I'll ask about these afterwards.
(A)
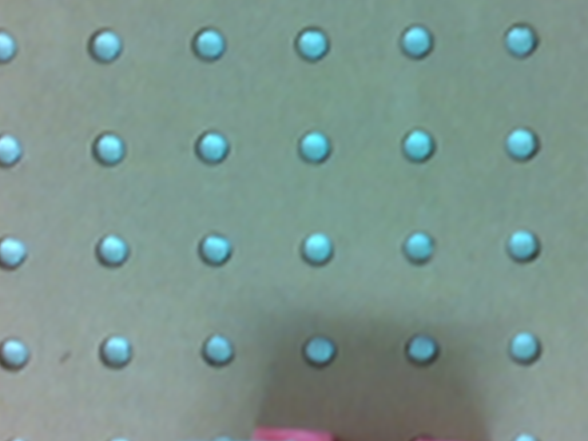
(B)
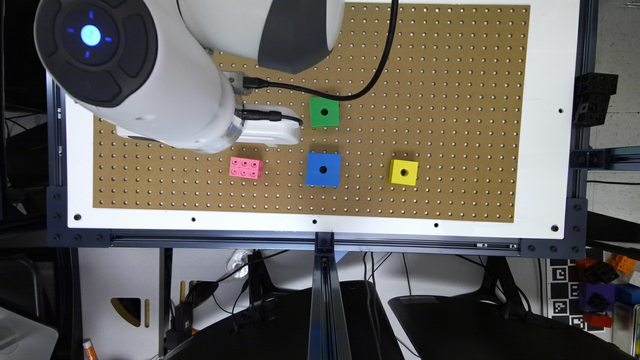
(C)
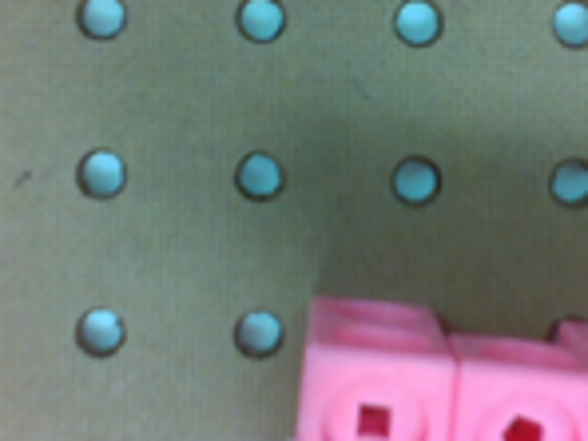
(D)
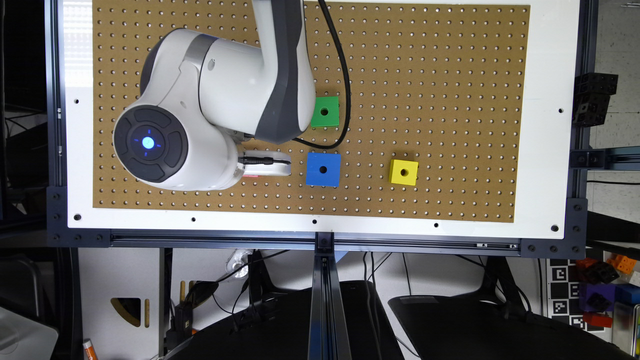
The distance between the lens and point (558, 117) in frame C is 186 mm.
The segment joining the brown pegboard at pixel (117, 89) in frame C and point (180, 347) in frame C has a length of 41 mm.
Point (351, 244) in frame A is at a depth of 291 mm.
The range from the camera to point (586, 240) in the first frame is 288 mm.
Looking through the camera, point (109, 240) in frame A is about 296 mm away.
